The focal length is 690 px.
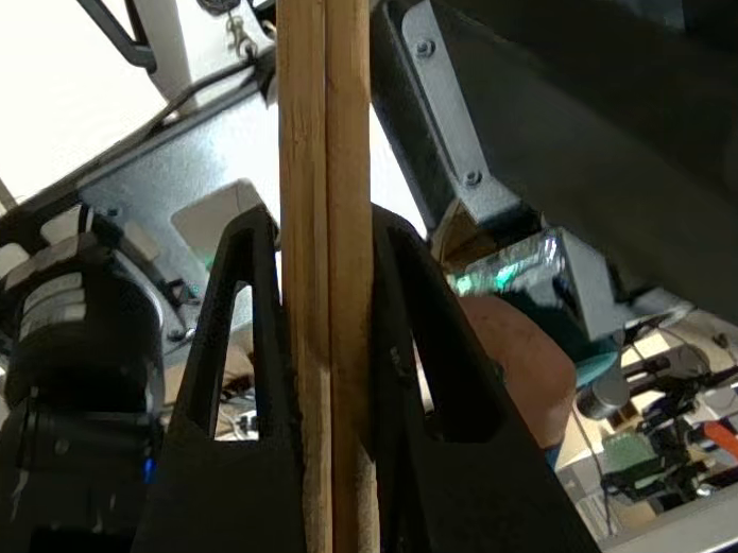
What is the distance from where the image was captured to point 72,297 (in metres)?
0.342

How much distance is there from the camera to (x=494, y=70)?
12.97 inches

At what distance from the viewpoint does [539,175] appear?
1.138 ft

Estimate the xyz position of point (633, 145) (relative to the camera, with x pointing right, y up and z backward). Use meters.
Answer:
(0.085, 0.043, -0.241)

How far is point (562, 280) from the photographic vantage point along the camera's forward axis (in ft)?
1.588

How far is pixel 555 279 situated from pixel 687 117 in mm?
267

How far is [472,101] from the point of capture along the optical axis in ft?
1.256

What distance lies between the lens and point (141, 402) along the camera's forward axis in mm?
326

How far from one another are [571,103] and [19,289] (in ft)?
0.967

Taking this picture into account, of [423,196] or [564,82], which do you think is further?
[423,196]

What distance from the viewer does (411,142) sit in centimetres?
41.5

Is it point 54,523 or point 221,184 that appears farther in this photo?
point 221,184

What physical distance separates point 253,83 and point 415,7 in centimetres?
9.2

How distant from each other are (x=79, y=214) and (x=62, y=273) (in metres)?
0.035

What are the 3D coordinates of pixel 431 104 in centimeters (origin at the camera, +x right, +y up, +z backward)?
(3.3, 9.6, -39.6)

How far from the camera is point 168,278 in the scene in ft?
1.312

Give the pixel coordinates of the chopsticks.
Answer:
[325,86]
